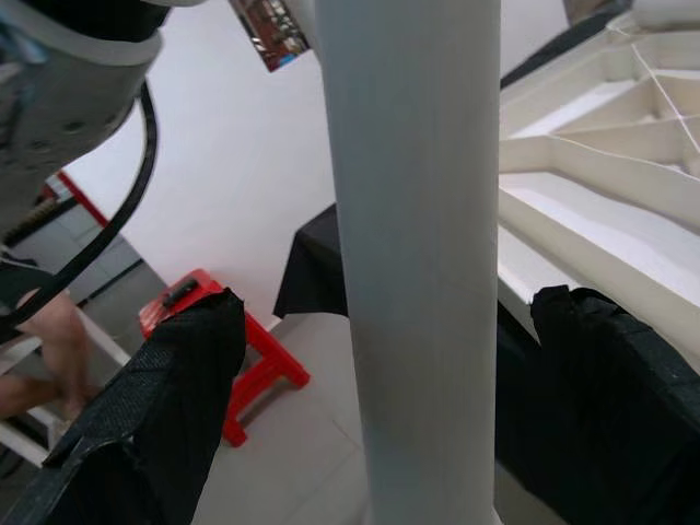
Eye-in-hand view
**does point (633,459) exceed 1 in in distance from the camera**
yes

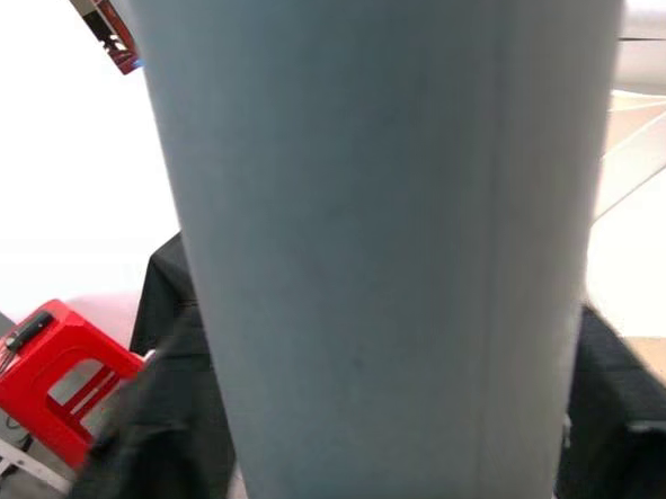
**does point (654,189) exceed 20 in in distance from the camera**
no

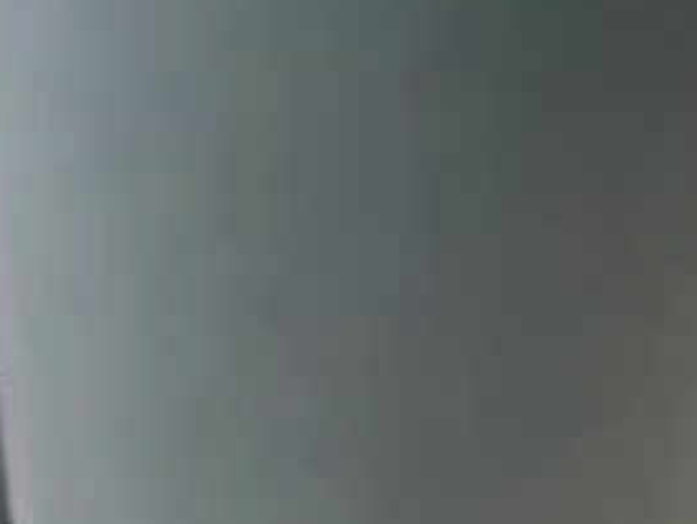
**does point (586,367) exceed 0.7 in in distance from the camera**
yes

